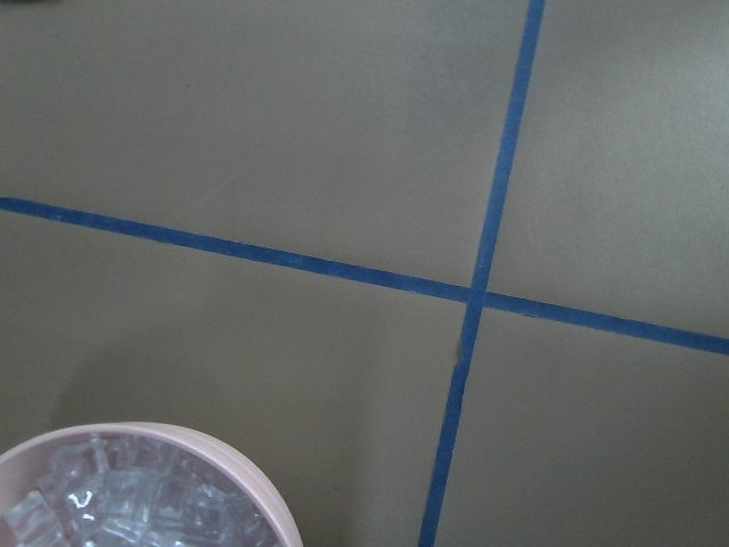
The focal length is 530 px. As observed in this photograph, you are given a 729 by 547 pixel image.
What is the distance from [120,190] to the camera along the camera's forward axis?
362 mm

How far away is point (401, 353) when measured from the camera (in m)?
0.342

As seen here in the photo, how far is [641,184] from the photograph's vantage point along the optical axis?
1.098 feet

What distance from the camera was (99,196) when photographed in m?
0.363

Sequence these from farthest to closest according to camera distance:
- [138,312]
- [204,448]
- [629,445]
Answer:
1. [138,312]
2. [629,445]
3. [204,448]

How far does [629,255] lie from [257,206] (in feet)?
0.796

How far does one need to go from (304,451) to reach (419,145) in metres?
0.215

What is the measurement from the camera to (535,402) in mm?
335

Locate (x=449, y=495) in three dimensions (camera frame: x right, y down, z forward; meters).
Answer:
(0.053, 0.143, 0.337)

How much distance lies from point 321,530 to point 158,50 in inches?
13.43

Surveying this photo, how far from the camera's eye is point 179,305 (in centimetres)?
35.5

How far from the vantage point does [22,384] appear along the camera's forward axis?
0.362 meters

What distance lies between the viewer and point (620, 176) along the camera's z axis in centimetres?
33.6

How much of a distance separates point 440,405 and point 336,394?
2.66 inches

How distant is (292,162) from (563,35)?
0.195 meters

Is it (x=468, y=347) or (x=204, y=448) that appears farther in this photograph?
(x=468, y=347)

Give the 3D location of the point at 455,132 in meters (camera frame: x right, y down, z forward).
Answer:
(0.058, -0.091, 0.345)

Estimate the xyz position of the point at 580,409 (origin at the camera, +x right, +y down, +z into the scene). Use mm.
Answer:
(135, 87, 333)

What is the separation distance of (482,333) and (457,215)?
7.8 cm

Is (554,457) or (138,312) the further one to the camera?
(138,312)

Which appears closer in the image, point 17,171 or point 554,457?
point 554,457

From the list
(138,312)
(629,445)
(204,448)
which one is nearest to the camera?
(204,448)

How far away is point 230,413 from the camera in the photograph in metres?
0.349
